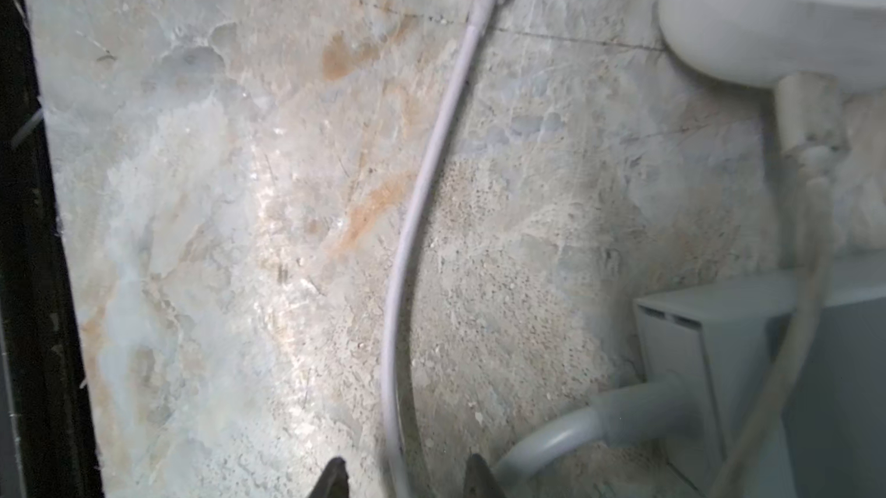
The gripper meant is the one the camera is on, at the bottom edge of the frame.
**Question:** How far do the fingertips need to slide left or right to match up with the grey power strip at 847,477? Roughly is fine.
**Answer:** Roughly 9 cm right.

